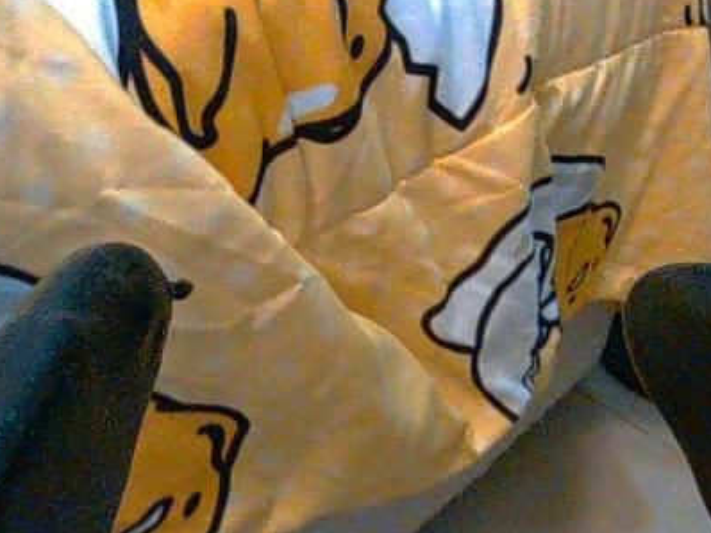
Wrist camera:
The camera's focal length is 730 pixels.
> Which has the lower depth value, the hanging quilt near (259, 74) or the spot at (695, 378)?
Closer: the spot at (695, 378)
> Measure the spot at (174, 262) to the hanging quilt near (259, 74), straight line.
That's roughly 9.4 cm.
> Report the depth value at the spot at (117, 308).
I'd say 8.6 cm.
